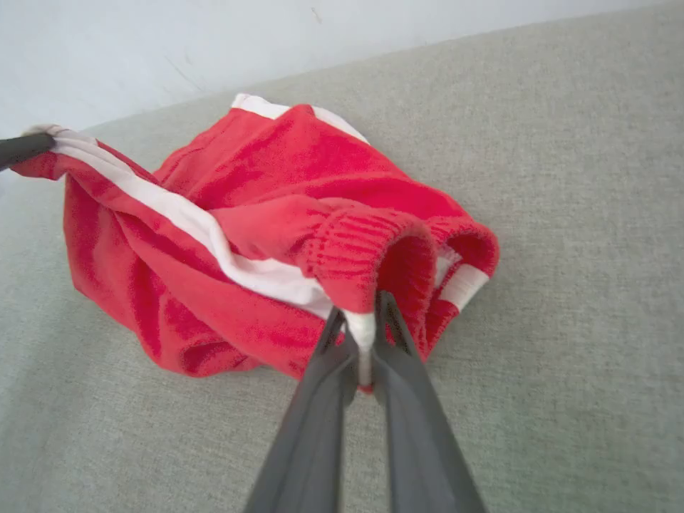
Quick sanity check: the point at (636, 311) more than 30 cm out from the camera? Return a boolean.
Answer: False
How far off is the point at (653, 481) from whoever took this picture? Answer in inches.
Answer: 3.9 in.
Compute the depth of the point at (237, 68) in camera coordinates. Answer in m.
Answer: 0.522 m.
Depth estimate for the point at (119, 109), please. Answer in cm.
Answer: 68.2 cm.
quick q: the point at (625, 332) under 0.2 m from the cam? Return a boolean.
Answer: True
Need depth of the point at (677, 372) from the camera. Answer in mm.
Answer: 109 mm.
